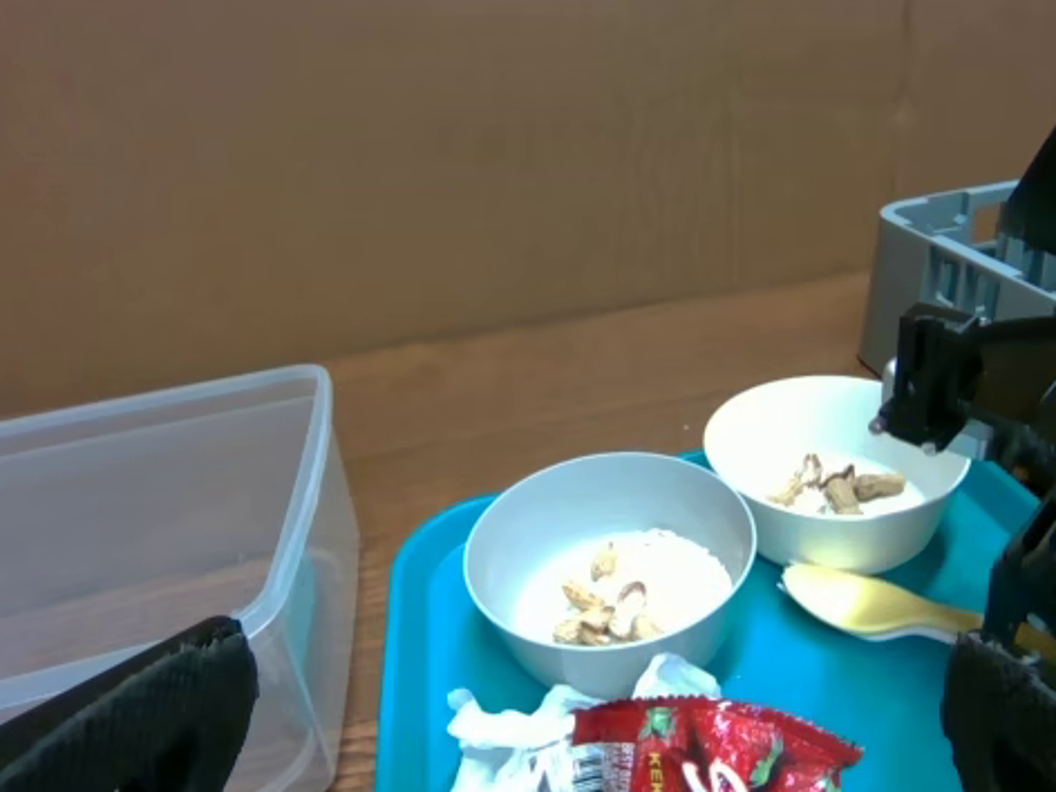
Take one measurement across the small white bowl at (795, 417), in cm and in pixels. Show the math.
True size ≈ 11.6 cm
Edges: (736, 396), (917, 553)
Size in pixels = sqrt((917 - 736)^2 + (553 - 396)^2) = 240 px
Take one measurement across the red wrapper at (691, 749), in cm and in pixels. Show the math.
True size ≈ 7.9 cm
Edges: (571, 749), (858, 749)
Size in pixels = 858 - 571 = 287 px
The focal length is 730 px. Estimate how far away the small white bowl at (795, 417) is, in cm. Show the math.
Distance from the camera = focal length * true size / size in pixels = 730 * 11.6 / 240 = 35.3 cm
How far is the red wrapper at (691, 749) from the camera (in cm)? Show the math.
Distance from the camera = focal length * true size / size in pixels = 730 * 7.9 / 287 = 20.1 cm
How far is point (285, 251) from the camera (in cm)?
56.9
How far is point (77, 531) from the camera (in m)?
0.36
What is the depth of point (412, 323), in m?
0.61
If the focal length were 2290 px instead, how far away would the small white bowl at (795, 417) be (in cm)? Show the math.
Distance from the camera = focal length * true size / size in pixels = 2290 * 11.6 / 240 = 110.7 cm
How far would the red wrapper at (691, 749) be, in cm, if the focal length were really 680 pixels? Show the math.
Distance from the camera = focal length * true size / size in pixels = 680 * 7.9 / 287 = 18.7 cm
